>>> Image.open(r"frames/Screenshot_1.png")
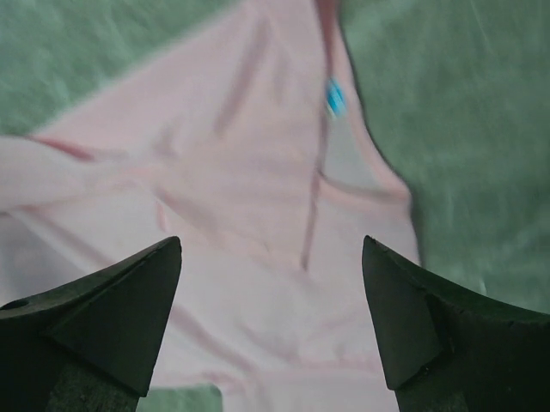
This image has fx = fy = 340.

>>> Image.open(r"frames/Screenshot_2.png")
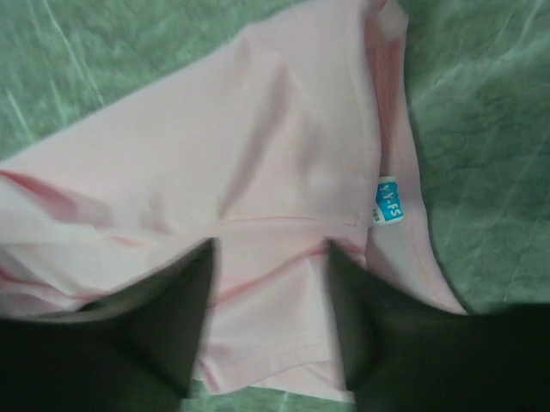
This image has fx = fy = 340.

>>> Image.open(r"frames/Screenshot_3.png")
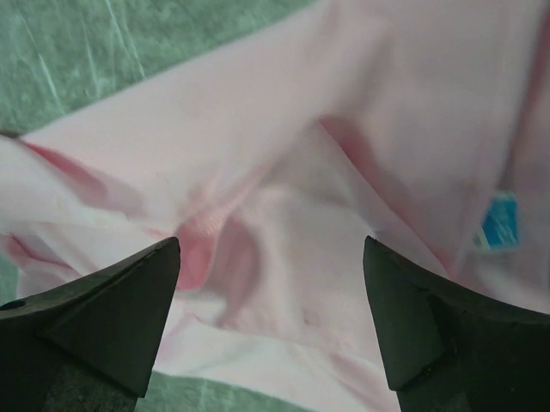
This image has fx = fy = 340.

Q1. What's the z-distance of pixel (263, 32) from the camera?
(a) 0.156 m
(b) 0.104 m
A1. (a)

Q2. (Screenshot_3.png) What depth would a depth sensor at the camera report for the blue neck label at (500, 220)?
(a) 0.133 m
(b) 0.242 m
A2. (a)

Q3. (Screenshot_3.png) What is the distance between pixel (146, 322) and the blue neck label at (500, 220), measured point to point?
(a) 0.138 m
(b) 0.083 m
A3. (a)

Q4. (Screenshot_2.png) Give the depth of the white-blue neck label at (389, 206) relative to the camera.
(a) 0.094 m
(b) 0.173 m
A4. (b)

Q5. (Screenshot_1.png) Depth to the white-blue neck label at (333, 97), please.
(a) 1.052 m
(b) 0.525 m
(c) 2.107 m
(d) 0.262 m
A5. (d)

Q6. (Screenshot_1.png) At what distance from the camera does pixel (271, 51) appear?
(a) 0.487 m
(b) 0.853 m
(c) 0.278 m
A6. (c)

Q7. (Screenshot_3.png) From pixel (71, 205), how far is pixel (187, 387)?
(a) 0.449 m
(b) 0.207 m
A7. (b)

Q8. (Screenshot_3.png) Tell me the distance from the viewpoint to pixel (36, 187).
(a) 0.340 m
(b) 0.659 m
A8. (a)

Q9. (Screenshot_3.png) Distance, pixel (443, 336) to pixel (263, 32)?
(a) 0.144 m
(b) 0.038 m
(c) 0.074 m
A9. (a)

